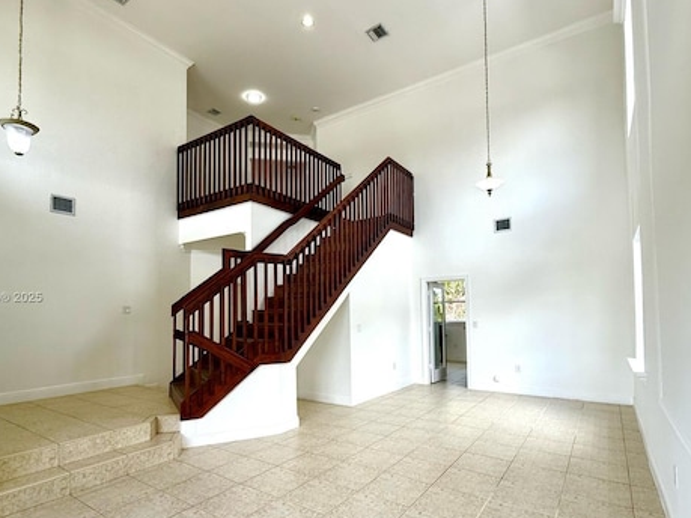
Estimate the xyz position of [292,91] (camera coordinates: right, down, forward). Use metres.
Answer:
(-1.09, -3.29, 7.84)

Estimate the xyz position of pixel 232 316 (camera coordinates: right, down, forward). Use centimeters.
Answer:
(-123, 65, 390)

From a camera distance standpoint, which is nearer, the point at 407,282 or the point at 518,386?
the point at 518,386

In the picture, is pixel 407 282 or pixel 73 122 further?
pixel 407 282

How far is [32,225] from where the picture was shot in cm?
447

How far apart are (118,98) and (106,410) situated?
446 cm

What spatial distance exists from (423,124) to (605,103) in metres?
2.84

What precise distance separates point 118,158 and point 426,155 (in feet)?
17.1

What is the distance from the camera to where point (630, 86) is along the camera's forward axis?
467 cm

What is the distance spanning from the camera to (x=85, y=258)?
490 cm

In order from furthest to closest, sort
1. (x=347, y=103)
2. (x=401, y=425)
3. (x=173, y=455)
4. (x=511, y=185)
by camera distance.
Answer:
(x=347, y=103), (x=511, y=185), (x=401, y=425), (x=173, y=455)

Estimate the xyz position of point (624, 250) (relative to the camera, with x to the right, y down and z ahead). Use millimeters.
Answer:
(3859, -63, 5376)

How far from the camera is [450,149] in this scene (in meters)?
7.09

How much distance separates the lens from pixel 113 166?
543 centimetres

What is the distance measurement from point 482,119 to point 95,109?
19.9 ft

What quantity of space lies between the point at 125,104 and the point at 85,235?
7.02 feet

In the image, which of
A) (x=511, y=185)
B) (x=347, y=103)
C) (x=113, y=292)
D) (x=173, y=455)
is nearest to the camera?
(x=173, y=455)

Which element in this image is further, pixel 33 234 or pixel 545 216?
pixel 545 216

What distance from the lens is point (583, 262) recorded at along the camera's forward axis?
221 inches

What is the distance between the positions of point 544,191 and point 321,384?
4594 mm

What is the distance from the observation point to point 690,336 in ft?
6.14

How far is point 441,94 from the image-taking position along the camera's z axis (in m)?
7.34

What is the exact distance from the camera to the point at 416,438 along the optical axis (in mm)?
3905
